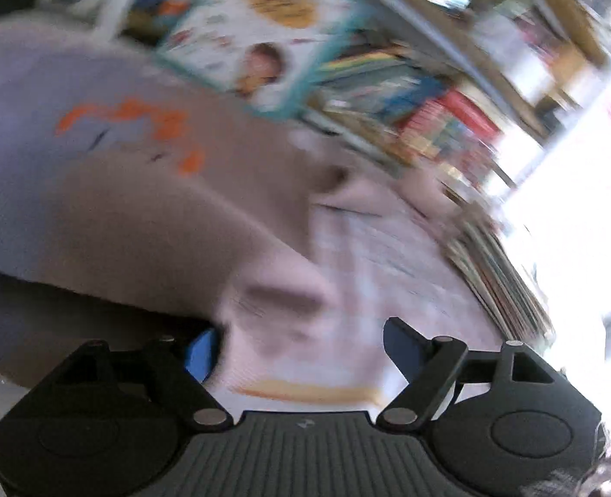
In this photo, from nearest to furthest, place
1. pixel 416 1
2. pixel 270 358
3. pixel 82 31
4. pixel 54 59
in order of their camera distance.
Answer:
1. pixel 270 358
2. pixel 54 59
3. pixel 82 31
4. pixel 416 1

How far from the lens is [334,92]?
1.847 ft

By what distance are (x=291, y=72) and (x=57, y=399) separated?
498mm

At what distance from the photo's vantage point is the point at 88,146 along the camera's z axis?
19.3 cm

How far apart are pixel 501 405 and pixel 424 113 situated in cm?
70.0

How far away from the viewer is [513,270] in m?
0.448

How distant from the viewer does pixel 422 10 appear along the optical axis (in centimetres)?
49.3

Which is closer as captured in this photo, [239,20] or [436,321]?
[436,321]

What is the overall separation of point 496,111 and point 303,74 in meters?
0.500

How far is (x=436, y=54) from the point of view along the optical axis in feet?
2.095

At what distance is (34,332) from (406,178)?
0.604m

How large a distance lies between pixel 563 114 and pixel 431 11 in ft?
1.319

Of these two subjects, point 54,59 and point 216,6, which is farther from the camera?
point 216,6

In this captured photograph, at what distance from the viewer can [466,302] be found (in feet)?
1.310

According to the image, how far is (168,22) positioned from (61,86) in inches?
12.18

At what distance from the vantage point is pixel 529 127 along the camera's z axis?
0.639 metres

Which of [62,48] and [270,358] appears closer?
[270,358]

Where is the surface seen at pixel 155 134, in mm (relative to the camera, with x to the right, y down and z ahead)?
(-132, -99, 249)

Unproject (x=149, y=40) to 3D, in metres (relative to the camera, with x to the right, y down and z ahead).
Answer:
(-0.270, -0.361, 0.430)

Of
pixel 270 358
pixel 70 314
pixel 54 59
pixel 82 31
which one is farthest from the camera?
pixel 82 31

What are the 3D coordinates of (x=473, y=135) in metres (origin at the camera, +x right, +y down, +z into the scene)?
(0.391, -0.261, 0.647)

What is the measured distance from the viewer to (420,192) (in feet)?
1.843

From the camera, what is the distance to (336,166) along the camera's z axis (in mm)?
415
